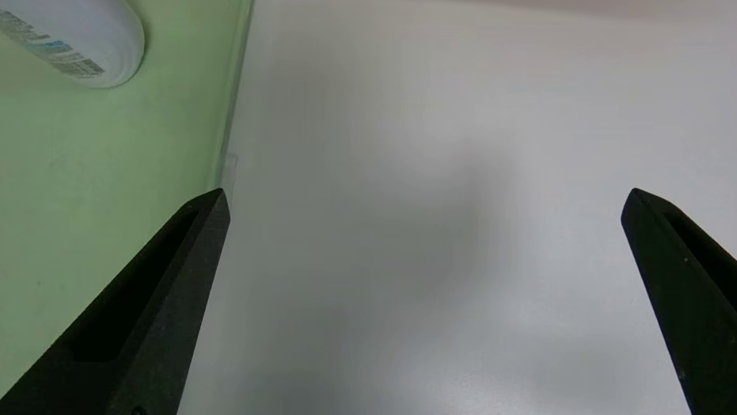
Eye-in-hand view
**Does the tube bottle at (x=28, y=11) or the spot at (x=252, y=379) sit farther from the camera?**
spot at (x=252, y=379)

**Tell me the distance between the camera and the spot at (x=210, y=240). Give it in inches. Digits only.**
4.2

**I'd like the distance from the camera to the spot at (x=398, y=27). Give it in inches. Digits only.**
9.4

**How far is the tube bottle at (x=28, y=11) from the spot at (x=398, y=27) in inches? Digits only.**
5.7

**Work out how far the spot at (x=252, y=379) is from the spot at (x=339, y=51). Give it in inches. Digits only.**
5.9

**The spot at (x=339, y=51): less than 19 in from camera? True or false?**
true

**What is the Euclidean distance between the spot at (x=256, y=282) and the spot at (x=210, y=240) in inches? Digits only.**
4.7

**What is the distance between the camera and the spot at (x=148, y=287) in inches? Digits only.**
3.5

